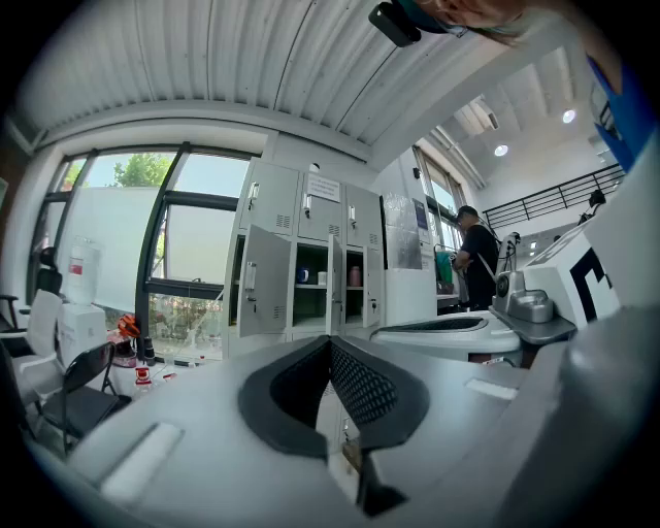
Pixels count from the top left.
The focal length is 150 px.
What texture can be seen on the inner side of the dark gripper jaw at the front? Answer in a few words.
A raised grid-like texture
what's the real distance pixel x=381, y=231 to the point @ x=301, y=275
Somewhere around 63.1 cm.
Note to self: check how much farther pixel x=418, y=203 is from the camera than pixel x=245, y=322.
Estimated 163.0 cm.
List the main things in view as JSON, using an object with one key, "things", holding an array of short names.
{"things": ["gripper", "lockers", "cups", "windows", "water dispenser", "folding chair", "office chair", "person", "railing", "ceiling lights"]}
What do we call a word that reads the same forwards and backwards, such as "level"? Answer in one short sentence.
It is called a palindrome.
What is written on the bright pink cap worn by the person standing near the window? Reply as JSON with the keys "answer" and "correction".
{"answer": null, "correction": "The cap on the person standing near the window is black, not bright pink, and no writing can be made out on it."}
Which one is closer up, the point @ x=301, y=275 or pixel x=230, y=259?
Pixel x=230, y=259 is closer.
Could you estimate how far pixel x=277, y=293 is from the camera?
Maybe 67.1 cm.
